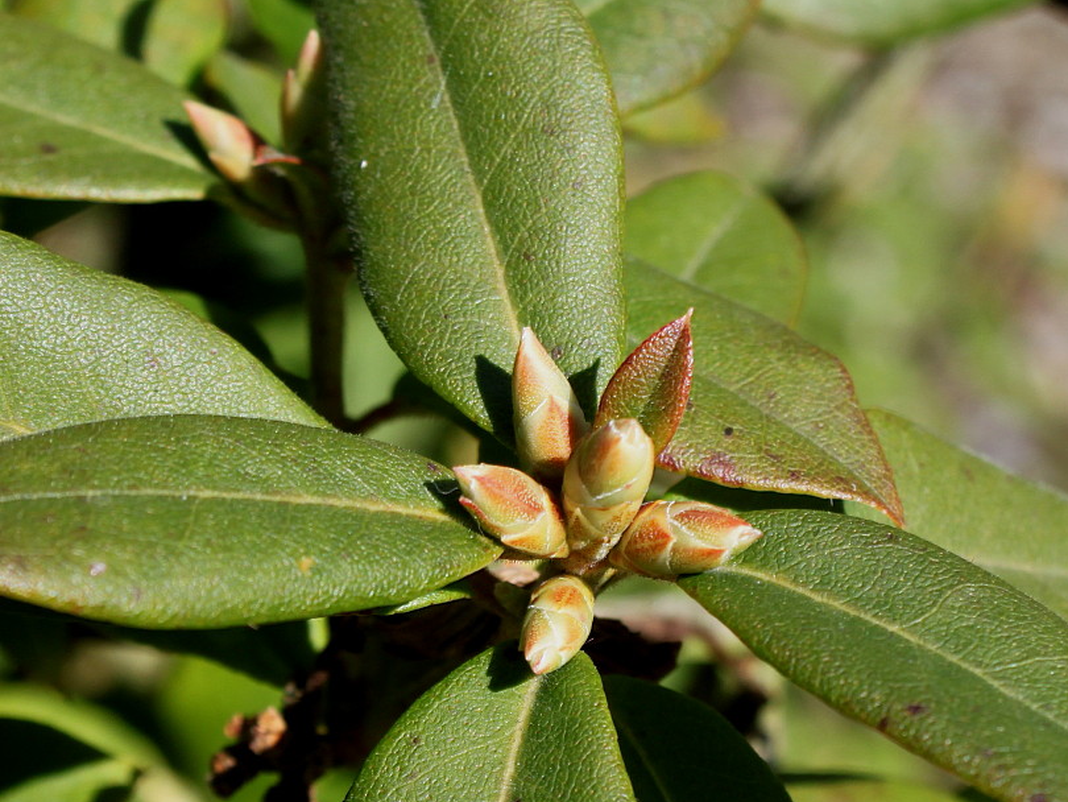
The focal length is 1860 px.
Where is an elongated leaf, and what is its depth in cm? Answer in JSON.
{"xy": [761, 401], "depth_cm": 18.0}
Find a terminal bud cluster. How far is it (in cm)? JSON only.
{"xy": [593, 493], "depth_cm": 16.4}
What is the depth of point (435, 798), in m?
0.164
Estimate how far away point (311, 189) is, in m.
0.195
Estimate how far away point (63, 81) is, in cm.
20.4
